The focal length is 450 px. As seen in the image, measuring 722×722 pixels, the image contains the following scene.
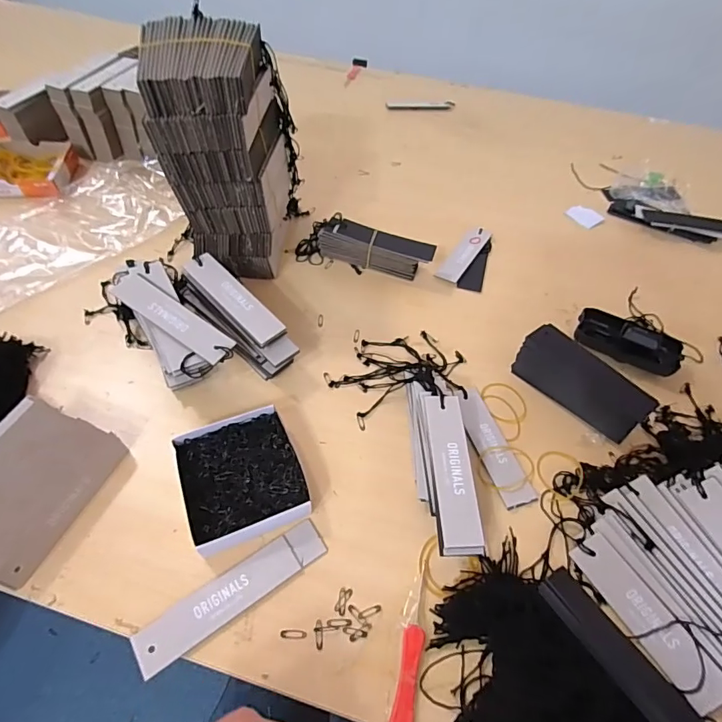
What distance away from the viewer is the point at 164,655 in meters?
0.324

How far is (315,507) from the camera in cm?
39.5

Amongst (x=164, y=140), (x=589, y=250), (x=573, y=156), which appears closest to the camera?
(x=164, y=140)

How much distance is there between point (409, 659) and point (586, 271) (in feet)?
1.692

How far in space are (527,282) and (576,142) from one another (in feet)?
1.375

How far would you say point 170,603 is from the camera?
34.6cm

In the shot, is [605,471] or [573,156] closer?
[605,471]

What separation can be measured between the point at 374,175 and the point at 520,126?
349 millimetres

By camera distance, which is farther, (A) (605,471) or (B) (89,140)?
(B) (89,140)

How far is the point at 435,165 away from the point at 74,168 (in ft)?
1.857

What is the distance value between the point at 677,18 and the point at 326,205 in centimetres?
102.8

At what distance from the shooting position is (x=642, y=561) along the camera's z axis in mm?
365

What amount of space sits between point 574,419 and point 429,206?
0.380 meters

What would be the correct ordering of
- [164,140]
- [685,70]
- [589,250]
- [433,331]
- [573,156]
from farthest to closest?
[685,70] > [573,156] > [589,250] > [433,331] > [164,140]

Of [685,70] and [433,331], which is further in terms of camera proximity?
[685,70]

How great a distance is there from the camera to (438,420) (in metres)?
0.394

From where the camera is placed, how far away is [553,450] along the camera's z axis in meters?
0.442

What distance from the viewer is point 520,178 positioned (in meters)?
0.771

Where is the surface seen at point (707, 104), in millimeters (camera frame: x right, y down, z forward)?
(866, -641, 1128)

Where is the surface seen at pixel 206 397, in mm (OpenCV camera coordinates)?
(-158, 37, 461)

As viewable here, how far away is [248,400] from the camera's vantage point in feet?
1.519

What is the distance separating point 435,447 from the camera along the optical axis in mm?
382

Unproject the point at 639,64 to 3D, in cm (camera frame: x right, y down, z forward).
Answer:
(68.7, -73.0, 111.2)
